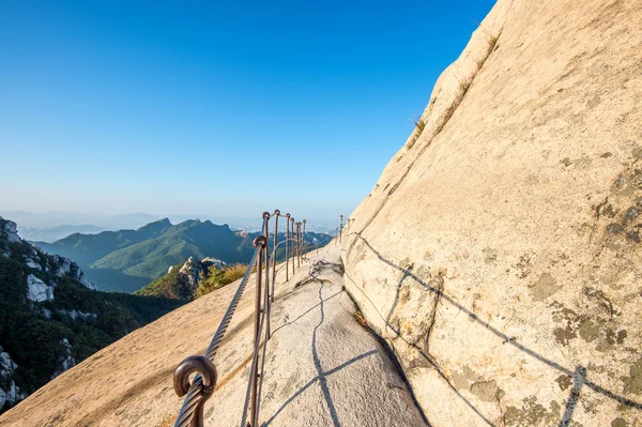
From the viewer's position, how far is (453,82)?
895 cm

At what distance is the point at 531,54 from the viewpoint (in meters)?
5.41

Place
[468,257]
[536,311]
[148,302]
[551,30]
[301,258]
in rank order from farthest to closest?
[148,302] → [301,258] → [551,30] → [468,257] → [536,311]

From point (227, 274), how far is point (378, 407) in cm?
1290

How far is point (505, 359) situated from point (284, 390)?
275 cm

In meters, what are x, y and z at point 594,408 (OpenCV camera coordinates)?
(2.38, 1.69, 2.45)

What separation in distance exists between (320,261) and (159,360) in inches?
188

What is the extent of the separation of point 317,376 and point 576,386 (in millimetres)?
2820

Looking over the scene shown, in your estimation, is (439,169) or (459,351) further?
(439,169)

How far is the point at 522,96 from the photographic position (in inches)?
187

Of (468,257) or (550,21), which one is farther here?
(550,21)

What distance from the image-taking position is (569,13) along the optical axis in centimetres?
513

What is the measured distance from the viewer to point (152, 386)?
5.29 meters

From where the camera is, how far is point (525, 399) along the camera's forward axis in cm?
280

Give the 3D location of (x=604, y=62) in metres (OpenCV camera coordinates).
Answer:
(3.87, -2.07, 3.85)

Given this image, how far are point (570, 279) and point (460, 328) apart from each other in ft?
4.13

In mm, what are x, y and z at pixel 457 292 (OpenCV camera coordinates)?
(1763, 1023, 3631)

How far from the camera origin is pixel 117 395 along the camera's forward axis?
5.40 metres

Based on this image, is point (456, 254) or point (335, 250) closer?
point (456, 254)

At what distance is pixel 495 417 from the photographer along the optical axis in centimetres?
293

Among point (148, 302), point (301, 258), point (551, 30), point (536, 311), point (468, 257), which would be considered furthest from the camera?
point (148, 302)

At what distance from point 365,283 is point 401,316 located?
3.73ft

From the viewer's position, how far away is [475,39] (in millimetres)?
9453
